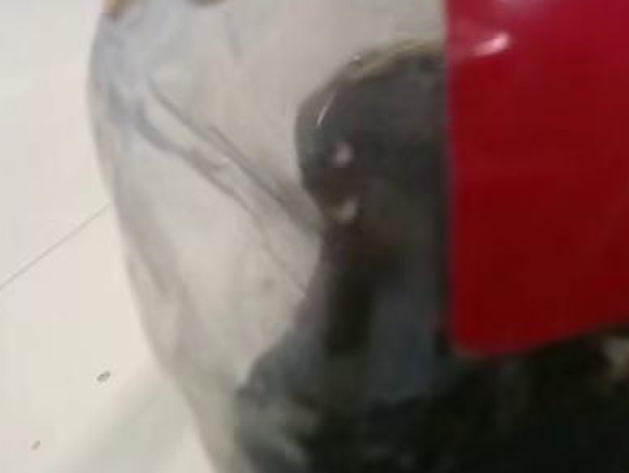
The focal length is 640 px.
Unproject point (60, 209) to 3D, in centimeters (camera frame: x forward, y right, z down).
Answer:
(32.7, -12.4, -1.4)

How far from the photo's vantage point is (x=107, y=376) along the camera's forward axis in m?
0.254

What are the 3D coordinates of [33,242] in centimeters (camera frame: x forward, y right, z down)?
(30.9, -12.9, 0.2)

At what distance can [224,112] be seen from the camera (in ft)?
0.912

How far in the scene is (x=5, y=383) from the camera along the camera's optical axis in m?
0.251

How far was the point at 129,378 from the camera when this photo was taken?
0.821 ft

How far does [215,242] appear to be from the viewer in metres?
0.247

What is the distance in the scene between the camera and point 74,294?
11.17 inches

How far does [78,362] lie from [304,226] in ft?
0.338

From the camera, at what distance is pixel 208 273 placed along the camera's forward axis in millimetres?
240

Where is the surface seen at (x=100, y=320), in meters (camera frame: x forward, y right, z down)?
(0.272, -0.086, 0.034)

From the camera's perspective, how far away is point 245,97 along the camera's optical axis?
27.7 centimetres

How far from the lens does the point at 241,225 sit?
0.247m
